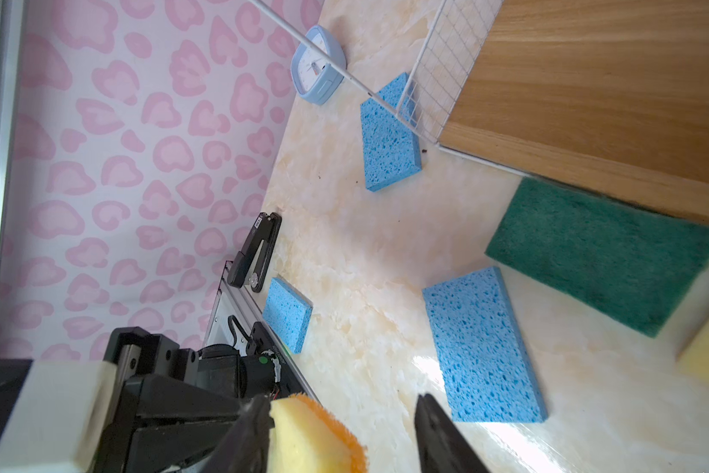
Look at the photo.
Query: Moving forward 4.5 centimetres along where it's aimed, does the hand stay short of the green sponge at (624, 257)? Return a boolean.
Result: true
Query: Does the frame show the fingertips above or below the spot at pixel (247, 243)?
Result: The fingertips appear below the spot at pixel (247, 243) in the frame.
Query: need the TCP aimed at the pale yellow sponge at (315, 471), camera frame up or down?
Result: Down, as the camera sees it.
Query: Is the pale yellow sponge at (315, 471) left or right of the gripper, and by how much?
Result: Around 0.9 centimetres to the left.
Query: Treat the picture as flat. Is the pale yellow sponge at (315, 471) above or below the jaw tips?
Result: In the picture, the pale yellow sponge at (315, 471) is below the jaw tips.
